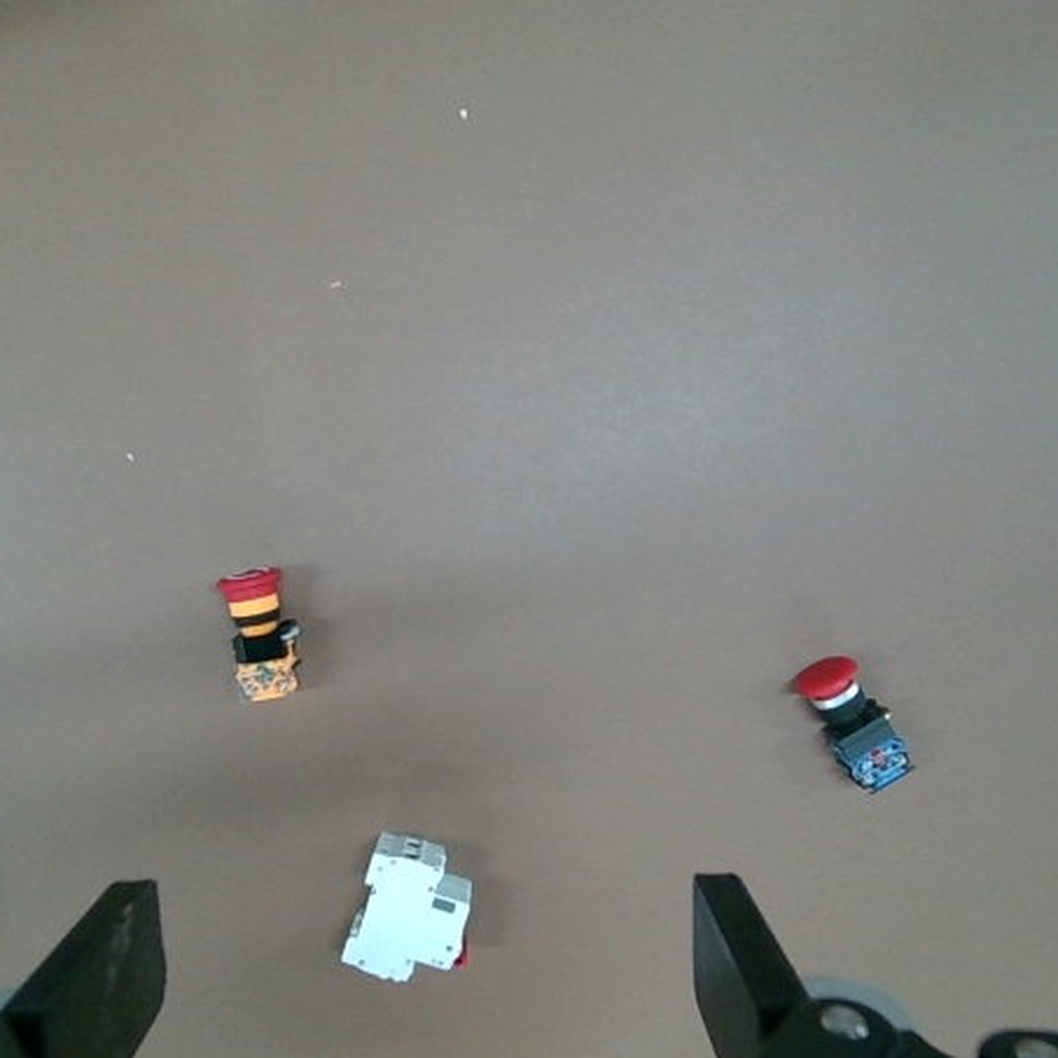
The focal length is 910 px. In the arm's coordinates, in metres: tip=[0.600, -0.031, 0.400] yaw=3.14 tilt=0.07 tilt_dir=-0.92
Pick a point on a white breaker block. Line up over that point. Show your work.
White breaker block: pixel (407, 907)
Going straight down, the gripper lands at: (489, 618)
Gap right in the picture ≈ -0.051 m
Gap up in the picture ≈ -0.173 m
Picture right, in the arm's axes = (cos(yaw), sin(yaw)) = (cos(3.14), sin(3.14)) = (-1.000, 0.002)
Picture up, in the arm's axes = (-sin(yaw), cos(yaw)) = (-0.002, -1.000)
Move = gap right * picture right + gap up * picture up = -0.051 * (-1.000, 0.002) + (-0.173) * (-0.002, -1.000) = (0.051, 0.173) m
Goal = tip + move = (0.600, -0.031) + (0.051, 0.173) = (0.651, 0.142) m
Distance to move = sqrt(0.051^2 + 0.173^2) = 0.180 m
Lined up before moving (within 0.02 m)? 0.180 >= 0.02, so no
